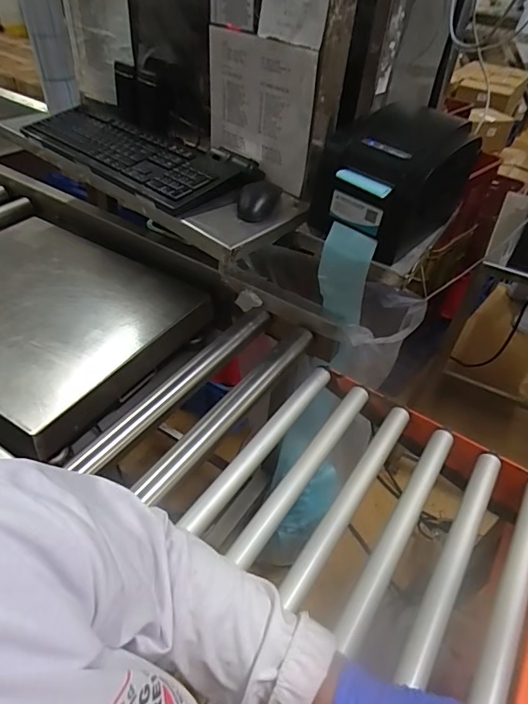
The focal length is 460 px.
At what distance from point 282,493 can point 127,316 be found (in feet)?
1.458

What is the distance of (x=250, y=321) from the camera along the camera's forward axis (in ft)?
2.965

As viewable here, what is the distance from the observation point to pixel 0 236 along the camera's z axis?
102.1 cm

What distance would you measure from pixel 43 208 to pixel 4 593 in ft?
3.587

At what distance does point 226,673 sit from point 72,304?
0.688 metres

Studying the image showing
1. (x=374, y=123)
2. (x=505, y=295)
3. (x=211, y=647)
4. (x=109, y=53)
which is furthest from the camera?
(x=505, y=295)

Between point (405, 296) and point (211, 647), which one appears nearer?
point (211, 647)

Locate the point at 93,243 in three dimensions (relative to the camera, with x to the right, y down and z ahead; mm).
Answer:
(-379, -240, 1023)

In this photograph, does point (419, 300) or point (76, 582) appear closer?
point (76, 582)

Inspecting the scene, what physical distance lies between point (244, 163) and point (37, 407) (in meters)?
0.511

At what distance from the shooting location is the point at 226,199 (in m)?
0.739

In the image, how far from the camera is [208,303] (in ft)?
3.040

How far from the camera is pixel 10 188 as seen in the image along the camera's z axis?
1.151 meters

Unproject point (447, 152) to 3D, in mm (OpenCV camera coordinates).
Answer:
(236, -257, 593)

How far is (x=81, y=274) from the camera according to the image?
928 millimetres

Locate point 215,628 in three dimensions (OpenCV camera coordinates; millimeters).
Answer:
(-37, 210, 352)

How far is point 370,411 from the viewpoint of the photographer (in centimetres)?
78.5

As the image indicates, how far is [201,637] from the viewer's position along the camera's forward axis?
0.349 meters

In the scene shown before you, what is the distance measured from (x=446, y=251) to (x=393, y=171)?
3.968 ft

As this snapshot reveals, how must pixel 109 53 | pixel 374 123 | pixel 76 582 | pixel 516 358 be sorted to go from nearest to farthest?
pixel 76 582, pixel 374 123, pixel 109 53, pixel 516 358

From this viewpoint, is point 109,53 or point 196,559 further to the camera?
point 109,53

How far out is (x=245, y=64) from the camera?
69.5 centimetres

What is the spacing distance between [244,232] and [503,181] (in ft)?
5.978
